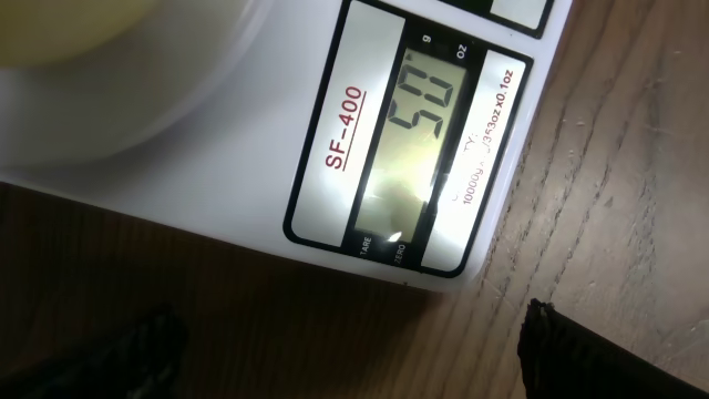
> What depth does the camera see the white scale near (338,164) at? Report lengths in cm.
9.9 cm
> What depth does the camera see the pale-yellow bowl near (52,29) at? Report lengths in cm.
7.3 cm
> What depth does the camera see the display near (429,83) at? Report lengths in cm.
10.0 cm
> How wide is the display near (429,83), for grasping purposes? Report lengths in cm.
1.8 cm
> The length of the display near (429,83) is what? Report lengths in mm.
52 mm
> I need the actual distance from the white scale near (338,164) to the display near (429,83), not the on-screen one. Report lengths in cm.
3.4 cm
